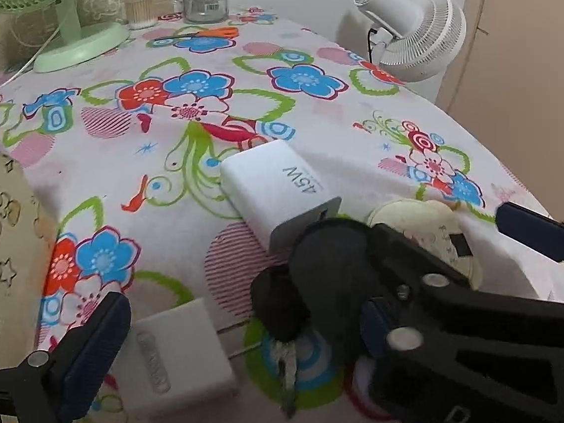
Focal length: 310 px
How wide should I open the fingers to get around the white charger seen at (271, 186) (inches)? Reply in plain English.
The white charger seen at (271, 186) is approximately 1.8 in in width.
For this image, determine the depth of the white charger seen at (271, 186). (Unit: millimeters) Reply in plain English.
The range from the camera to the white charger seen at (271, 186) is 159 mm.
